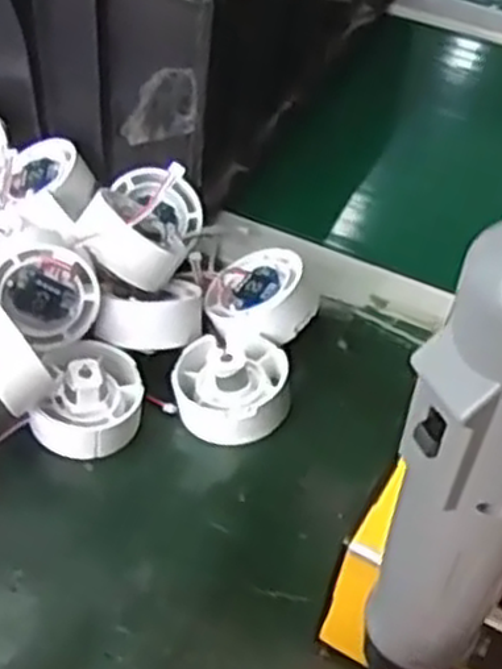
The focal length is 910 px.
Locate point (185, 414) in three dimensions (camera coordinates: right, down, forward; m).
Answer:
(-0.032, 0.039, 0.438)

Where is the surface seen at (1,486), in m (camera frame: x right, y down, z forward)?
(-0.120, 0.073, 0.428)

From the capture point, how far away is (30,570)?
14.98 inches

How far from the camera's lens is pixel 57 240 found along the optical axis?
0.422 m

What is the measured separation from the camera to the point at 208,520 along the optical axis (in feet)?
1.304

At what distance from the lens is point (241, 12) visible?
0.474 meters

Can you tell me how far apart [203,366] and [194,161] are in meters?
0.127

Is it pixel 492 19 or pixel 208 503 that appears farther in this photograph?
pixel 492 19

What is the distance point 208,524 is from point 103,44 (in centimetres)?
25.6

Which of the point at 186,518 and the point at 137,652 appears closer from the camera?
the point at 137,652

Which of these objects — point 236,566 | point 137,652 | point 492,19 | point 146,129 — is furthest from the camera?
point 492,19

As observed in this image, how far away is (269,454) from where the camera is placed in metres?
0.423

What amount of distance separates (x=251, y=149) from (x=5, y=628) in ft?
1.122

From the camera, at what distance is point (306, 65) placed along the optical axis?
0.647 m

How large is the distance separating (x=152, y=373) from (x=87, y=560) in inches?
3.80

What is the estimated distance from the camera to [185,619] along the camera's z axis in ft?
1.191

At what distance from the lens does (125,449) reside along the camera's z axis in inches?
16.94

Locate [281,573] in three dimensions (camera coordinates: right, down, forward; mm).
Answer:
(13, 102, 387)

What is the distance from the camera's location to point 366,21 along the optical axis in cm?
71.8

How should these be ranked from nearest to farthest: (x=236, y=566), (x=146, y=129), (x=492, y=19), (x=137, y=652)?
(x=137, y=652) → (x=236, y=566) → (x=146, y=129) → (x=492, y=19)

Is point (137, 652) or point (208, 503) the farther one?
point (208, 503)

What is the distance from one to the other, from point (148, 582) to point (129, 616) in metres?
0.018

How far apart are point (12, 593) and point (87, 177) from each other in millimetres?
244
